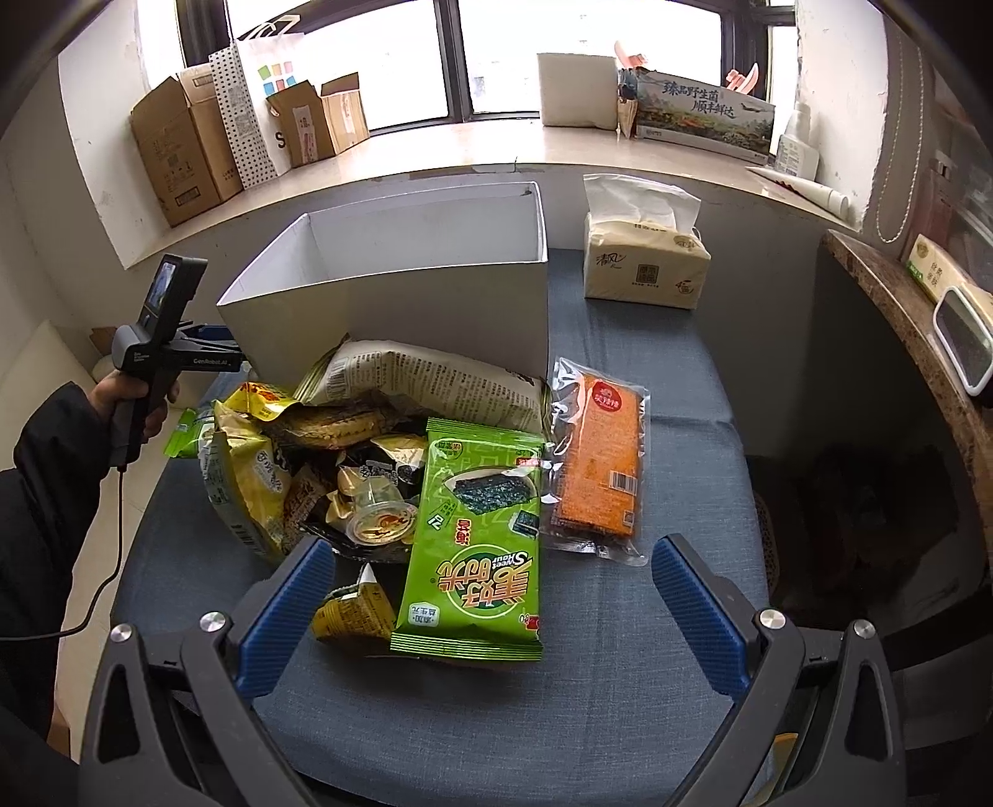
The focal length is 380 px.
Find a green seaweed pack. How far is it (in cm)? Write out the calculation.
Location: (478, 541)
Edges: (414, 535), (539, 553)
Apparent size = sqrt((539 - 414)^2 + (553 - 535)^2) = 126 px
Actual size ≈ 7.0 cm
Distance from the camera = focal length * actual size / apparent size = 380 * 7.0 / 126 = 21.1 cm
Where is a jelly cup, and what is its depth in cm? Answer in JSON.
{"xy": [380, 525], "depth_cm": 21.7}
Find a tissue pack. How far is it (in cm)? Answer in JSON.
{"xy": [646, 261], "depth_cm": 34.6}
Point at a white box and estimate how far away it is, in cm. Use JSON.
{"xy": [398, 286], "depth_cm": 25.5}
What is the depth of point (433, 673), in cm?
19.7
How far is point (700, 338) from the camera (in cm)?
35.5
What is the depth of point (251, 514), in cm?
20.2
